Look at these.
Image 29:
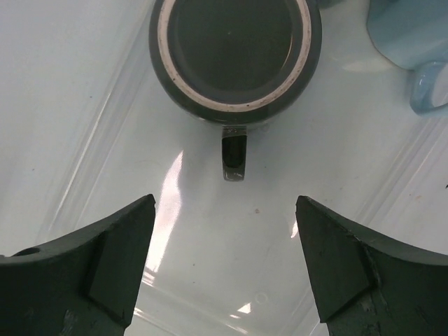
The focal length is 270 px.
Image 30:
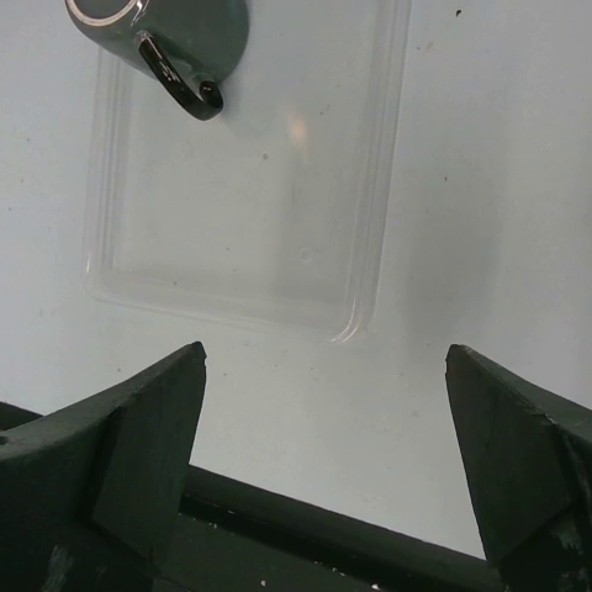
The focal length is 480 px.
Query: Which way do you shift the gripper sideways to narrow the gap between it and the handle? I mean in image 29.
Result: Right.
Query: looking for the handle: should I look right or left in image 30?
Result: Left.
